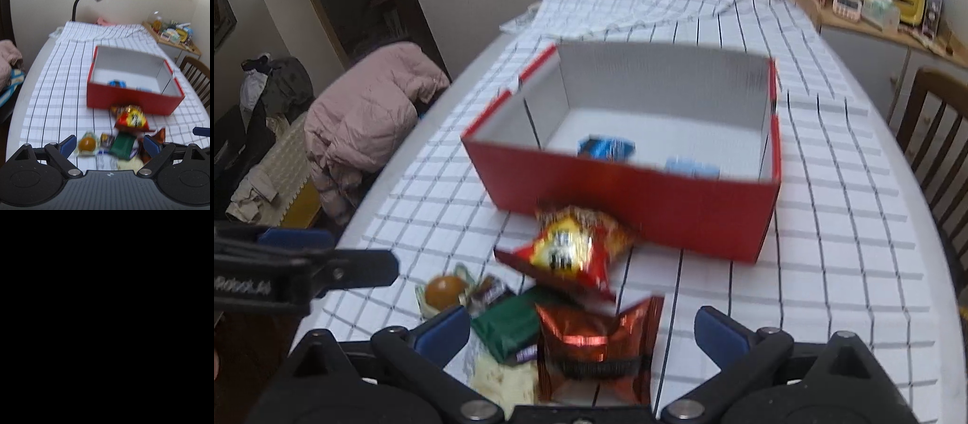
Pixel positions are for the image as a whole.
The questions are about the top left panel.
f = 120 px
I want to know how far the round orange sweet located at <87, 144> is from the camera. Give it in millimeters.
270

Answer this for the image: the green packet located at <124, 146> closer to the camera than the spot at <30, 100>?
yes

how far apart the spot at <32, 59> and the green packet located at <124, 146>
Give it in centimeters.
129.8

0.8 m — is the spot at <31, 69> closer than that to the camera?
yes

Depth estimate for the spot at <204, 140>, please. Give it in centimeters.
33.3

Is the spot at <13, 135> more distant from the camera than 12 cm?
yes

